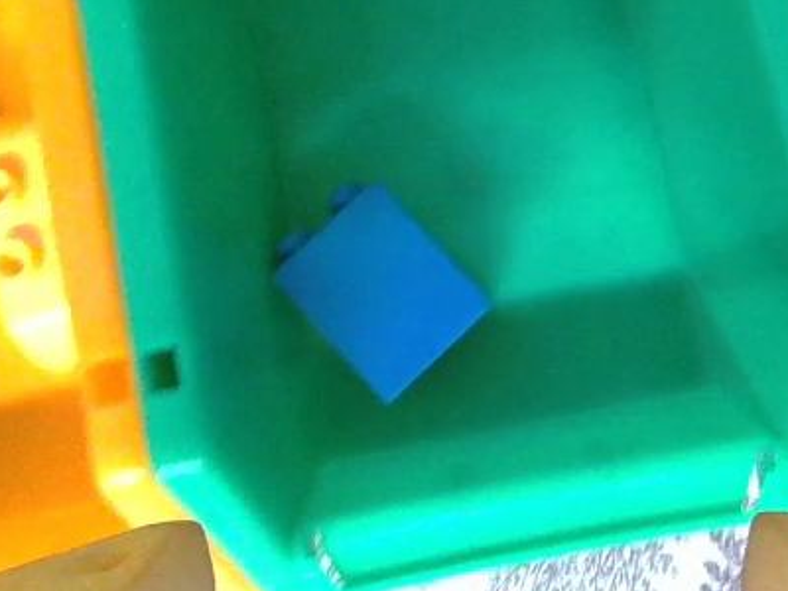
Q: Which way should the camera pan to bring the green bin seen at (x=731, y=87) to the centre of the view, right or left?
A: Right
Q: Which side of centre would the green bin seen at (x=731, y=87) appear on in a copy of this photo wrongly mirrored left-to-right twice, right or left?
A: Right
